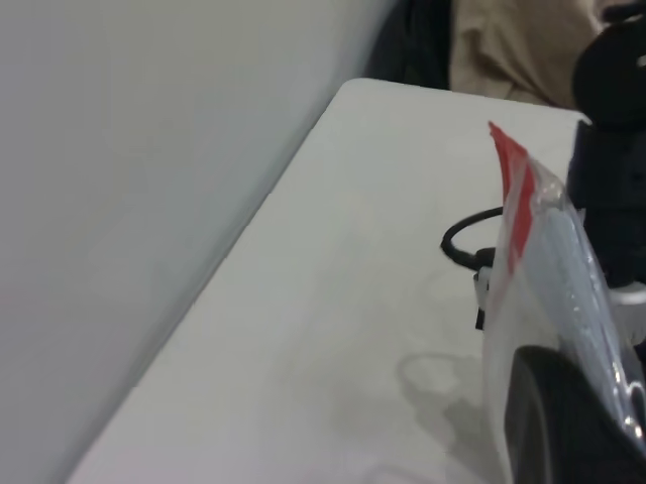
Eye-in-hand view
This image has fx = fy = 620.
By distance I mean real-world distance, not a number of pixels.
The straight-line distance between pixel column 459, row 62 and pixel column 116, row 47 is 599 millimetres.
Between pixel column 454, row 168 and pixel column 202, row 420, the one that comes first in depth is pixel column 202, row 420.
Measured from the camera, pixel column 459, row 62 sits behind pixel column 116, row 47 by 490 millimetres.
The z-distance from the camera to pixel column 472, row 151 is 703 millimetres.
The depth of pixel column 20, row 260 is 356 millimetres.
The depth of pixel column 289, row 124 is 657 millimetres.
The segment joining pixel column 20, row 260 and pixel column 454, row 168 has a length of 458 millimetres.
The Euclidean distance from pixel column 472, row 151 to pixel column 202, row 420 measures 437 millimetres.
